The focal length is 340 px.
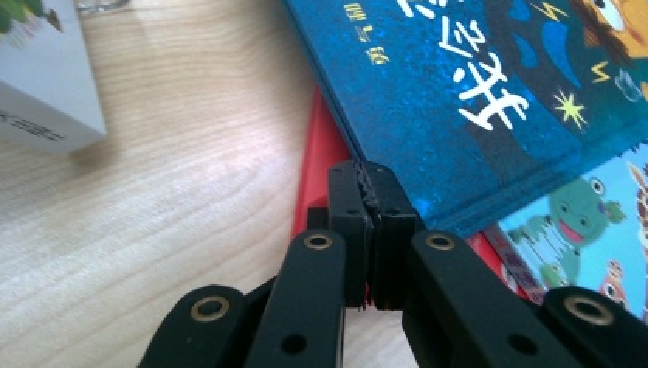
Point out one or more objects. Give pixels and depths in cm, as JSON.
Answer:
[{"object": "red book", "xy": [317, 165], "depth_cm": 11.3}]

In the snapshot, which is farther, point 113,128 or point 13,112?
point 113,128

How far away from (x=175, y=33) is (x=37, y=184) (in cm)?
7.0

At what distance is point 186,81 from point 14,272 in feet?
0.26

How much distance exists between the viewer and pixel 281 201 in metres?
0.12

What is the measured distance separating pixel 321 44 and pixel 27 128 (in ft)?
0.29

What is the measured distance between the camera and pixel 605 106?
16.1 centimetres

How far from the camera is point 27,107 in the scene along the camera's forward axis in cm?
7.5

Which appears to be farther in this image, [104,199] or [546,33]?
[546,33]

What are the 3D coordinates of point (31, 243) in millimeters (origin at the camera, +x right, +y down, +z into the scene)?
(-83, 17, 95)

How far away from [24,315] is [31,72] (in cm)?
6.4

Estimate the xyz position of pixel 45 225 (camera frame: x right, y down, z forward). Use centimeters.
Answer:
(-8.1, 1.2, 9.7)

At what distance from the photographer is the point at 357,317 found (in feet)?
0.38

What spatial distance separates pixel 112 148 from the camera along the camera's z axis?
0.11 m

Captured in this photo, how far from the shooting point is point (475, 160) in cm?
11.7

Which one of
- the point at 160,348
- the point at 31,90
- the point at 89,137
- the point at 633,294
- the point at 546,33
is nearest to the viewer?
the point at 160,348

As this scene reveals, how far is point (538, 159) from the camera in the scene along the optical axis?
0.420 feet

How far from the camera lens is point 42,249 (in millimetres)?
95
